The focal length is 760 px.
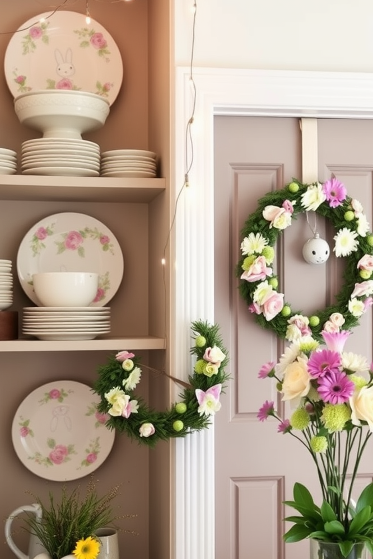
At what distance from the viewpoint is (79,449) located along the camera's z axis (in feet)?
8.96

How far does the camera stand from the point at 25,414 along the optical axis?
2.71 metres

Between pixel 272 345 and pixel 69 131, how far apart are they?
0.99m

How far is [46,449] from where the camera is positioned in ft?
8.89

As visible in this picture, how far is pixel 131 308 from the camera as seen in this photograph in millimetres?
2858

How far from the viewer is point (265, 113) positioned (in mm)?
2515

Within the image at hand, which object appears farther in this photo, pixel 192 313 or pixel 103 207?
pixel 103 207

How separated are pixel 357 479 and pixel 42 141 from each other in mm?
1549

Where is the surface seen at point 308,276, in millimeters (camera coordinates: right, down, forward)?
(409, -10, 2562)

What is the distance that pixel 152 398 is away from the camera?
2.78m

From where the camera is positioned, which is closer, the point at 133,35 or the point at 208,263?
the point at 208,263

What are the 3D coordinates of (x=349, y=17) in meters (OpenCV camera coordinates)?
(0.53, -0.85, 2.54)

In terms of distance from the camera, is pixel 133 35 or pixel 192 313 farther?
pixel 133 35

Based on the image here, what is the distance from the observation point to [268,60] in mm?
2469

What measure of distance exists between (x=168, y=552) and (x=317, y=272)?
1044mm

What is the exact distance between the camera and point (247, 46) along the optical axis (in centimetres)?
245

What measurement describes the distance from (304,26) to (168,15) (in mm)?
437

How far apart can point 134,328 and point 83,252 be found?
13.7 inches

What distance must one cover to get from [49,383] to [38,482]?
37 centimetres

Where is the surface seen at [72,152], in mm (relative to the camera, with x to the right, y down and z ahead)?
(-370, -411, 2487)

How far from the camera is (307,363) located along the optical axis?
1559 millimetres
